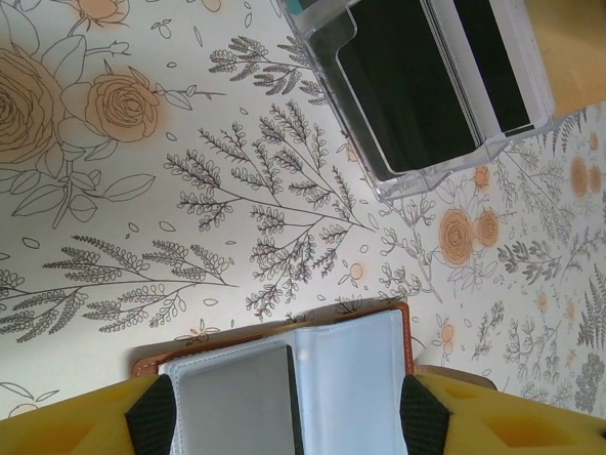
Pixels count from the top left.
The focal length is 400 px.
Operator: The grey card closer than 0.15 metres to the fingertips? Format: JSON
Robot: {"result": true}
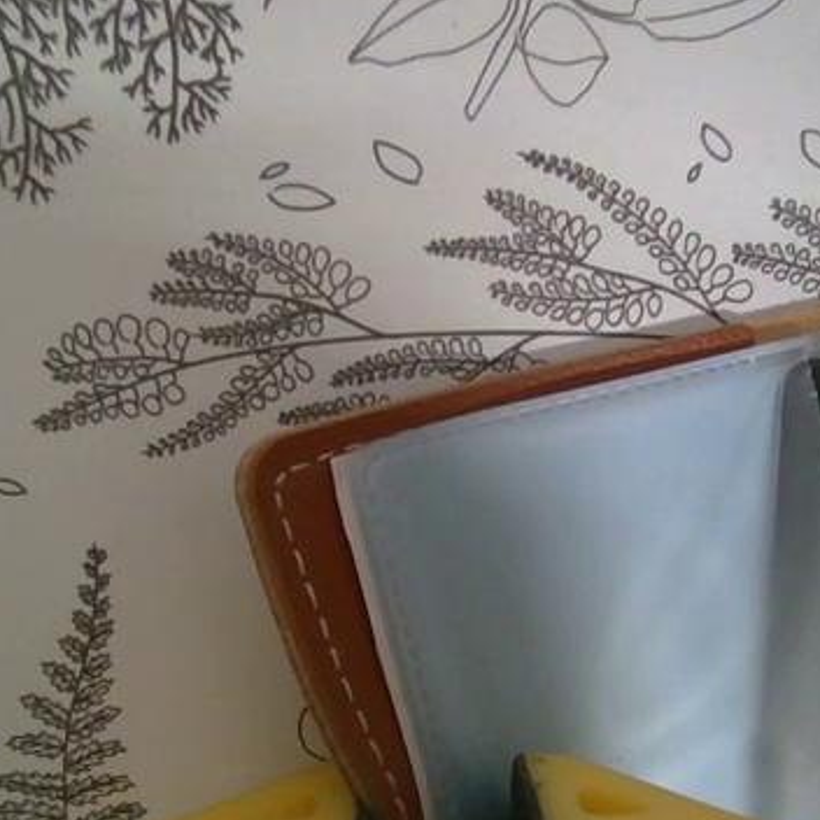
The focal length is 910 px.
Operator: The brown card holder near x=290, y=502 closer than 0.06 metres to the fingertips? Format: JSON
Robot: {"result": true}
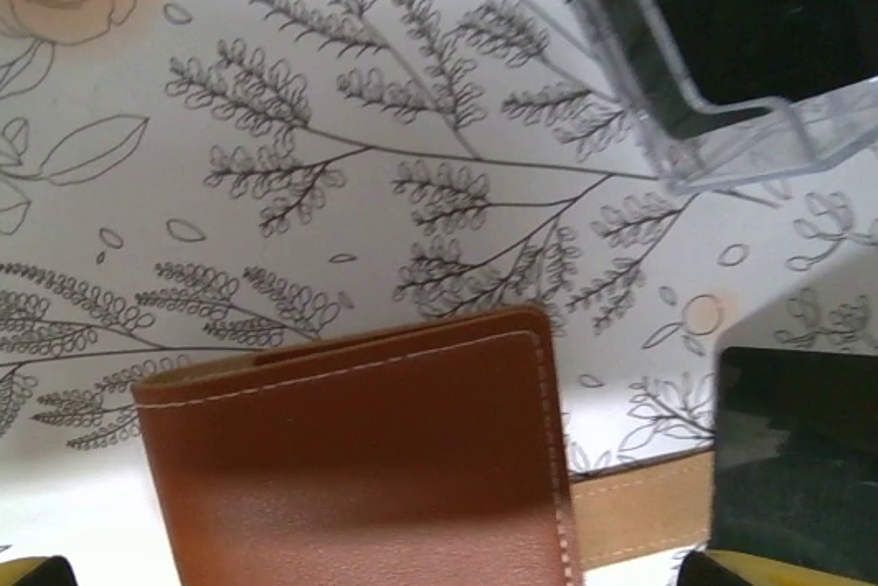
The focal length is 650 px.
Operator: The flower-printed table covering closer than 0.2 metres to the fingertips? Format: JSON
Robot: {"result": true}
